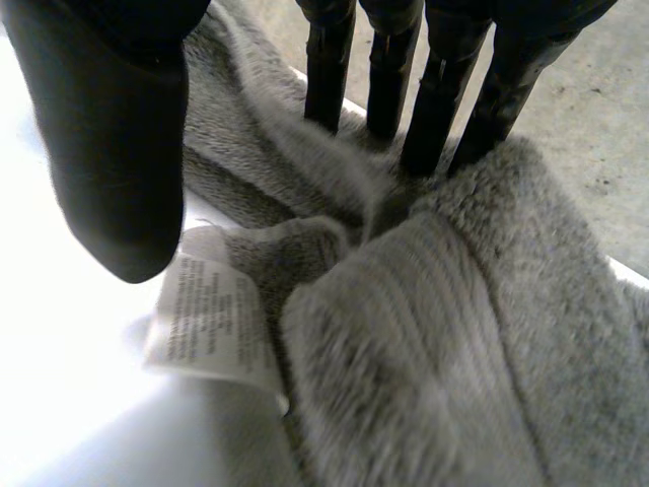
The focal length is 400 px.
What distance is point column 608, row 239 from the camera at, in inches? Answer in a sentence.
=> Point column 608, row 239 lies at roughly 20.8 in from the camera.
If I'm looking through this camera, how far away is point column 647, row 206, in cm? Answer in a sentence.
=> Point column 647, row 206 has a depth from the camera of 49.8 cm.
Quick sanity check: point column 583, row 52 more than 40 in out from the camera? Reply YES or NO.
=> NO
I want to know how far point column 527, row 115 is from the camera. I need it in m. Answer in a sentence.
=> In camera coordinates, point column 527, row 115 has a depth of 0.556 m.
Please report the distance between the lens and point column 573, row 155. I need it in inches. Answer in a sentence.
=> From the viewpoint of this photo, point column 573, row 155 is 21.0 in away.
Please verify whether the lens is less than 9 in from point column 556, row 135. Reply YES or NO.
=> NO
